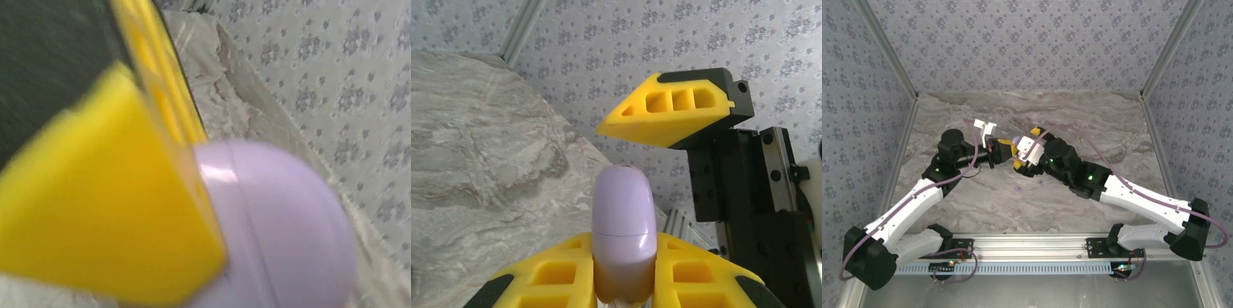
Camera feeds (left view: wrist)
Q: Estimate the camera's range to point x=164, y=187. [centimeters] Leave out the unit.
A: 6.8
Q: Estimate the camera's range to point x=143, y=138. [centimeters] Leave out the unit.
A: 6.4
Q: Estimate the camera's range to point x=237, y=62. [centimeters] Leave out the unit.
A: 75.0
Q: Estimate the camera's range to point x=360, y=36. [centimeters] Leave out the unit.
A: 61.4
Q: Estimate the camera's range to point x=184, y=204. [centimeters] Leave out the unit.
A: 7.1
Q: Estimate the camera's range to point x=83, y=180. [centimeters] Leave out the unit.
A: 6.4
